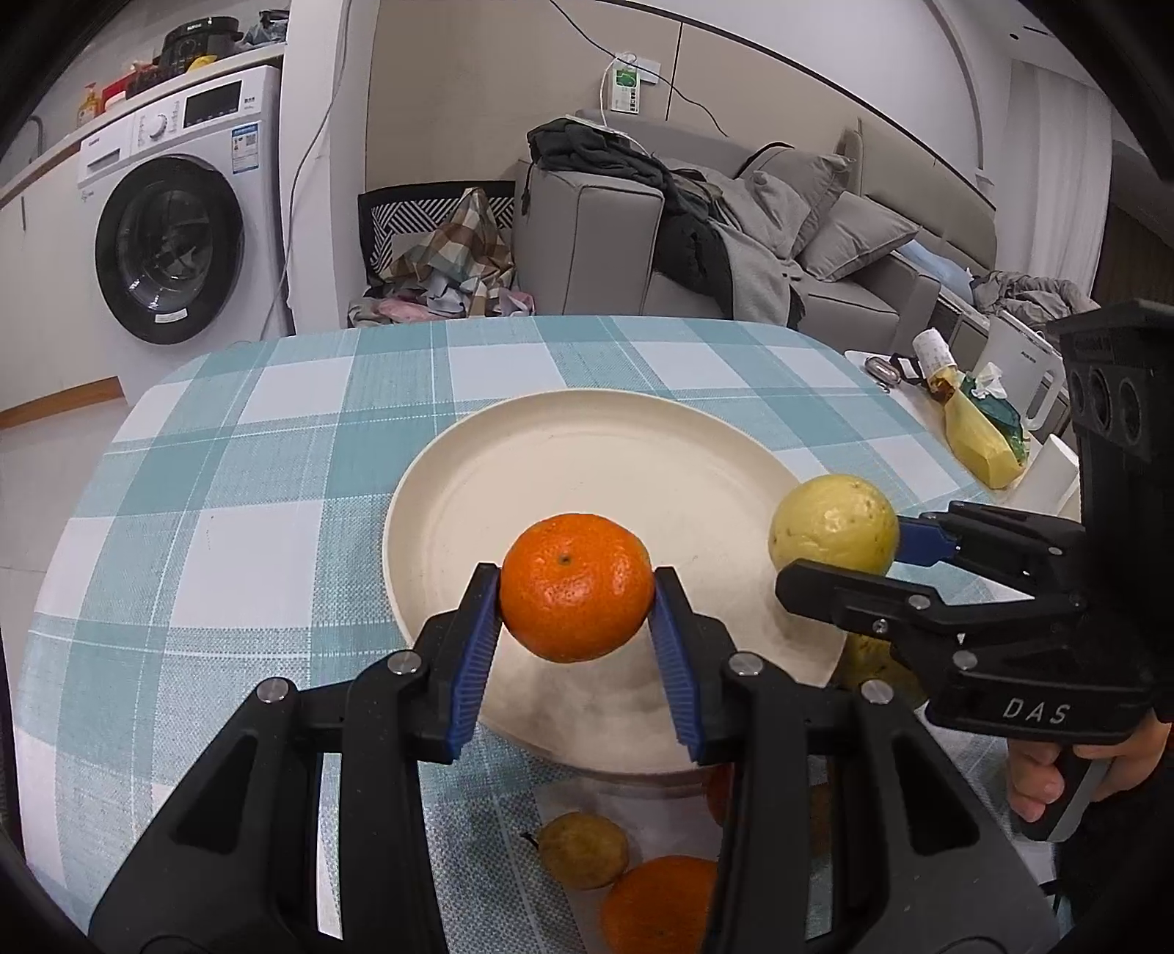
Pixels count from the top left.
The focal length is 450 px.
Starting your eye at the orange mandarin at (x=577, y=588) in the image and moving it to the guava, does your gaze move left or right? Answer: right
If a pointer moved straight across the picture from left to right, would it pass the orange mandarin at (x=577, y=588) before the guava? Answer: yes
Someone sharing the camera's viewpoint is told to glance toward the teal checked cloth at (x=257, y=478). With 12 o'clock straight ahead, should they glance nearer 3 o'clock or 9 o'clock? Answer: 9 o'clock
